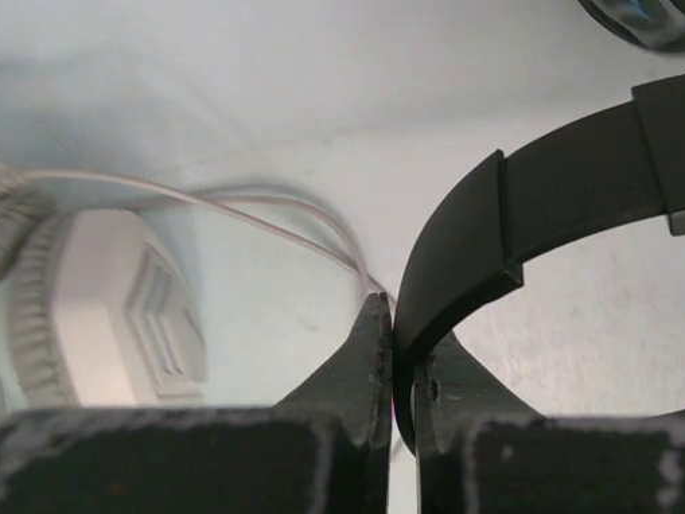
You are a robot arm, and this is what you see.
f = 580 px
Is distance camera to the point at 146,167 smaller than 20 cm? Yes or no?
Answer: no
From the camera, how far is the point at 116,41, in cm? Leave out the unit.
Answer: 29.6
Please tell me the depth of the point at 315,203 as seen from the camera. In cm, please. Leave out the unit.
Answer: 31.6
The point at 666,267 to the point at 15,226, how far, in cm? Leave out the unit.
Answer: 33.2
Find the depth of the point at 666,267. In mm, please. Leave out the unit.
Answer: 322
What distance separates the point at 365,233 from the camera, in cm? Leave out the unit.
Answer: 32.0
